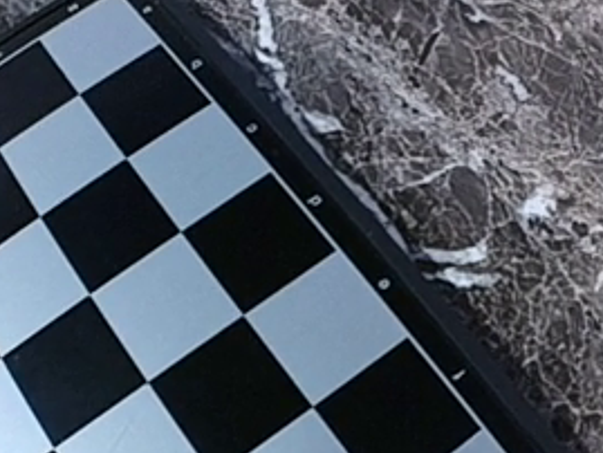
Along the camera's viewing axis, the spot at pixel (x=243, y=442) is 19.2 centimeters out.
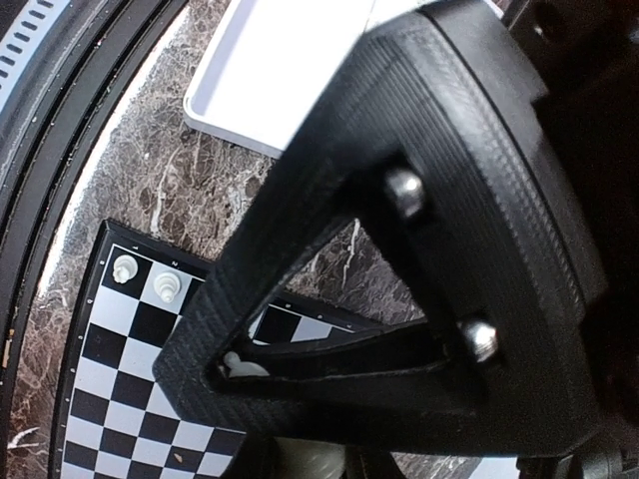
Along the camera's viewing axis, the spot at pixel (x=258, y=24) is 24.2 centimeters out.
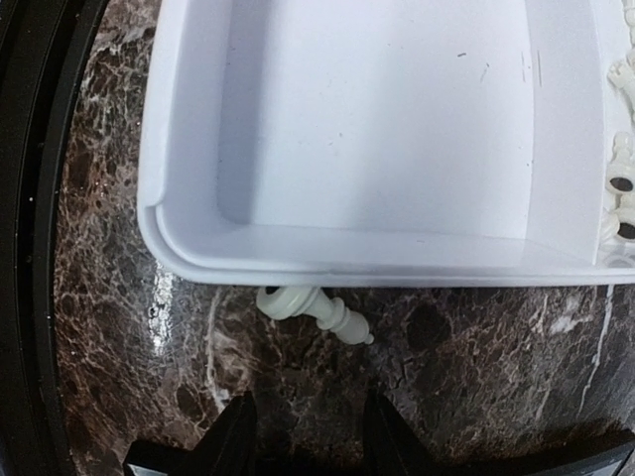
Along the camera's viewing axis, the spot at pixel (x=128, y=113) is 8.8 centimeters out.
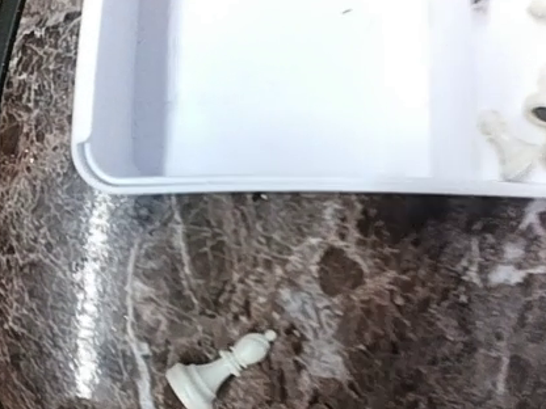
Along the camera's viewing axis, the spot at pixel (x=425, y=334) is 15.1 centimeters out.
